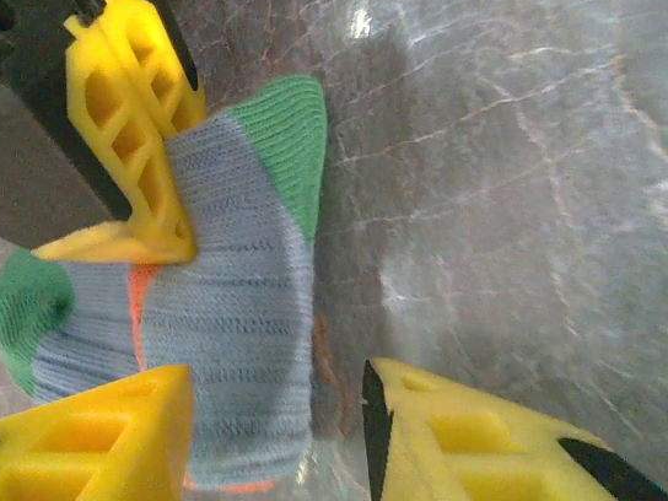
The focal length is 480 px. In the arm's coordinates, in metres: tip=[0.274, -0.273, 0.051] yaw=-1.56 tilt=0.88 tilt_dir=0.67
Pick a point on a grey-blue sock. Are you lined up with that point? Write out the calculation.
Grey-blue sock: at (238, 305)
Going straight down, the gripper lands at: (368, 365)
Offset right in the image: about -0.017 m
Offset up in the image: about 0.016 m
Image right, in the arm's axes = (cos(yaw), sin(yaw)) = (cos(-1.56), sin(-1.56)) = (0.011, -1.000)
Image up, in the arm's axes = (-sin(yaw), cos(yaw)) = (1.000, 0.011)
Move = offset right * image right + offset up * image up = -0.017 * (0.011, -1.000) + 0.016 * (1.000, 0.011) = (0.016, 0.017) m
Goal = tip + move = (0.274, -0.273) + (0.016, 0.017) = (0.290, -0.256) m
Distance to move = sqrt(0.016^2 + 0.017^2) = 0.023 m
Lined up (within 0.02 m)? 0.023 >= 0.02, so no
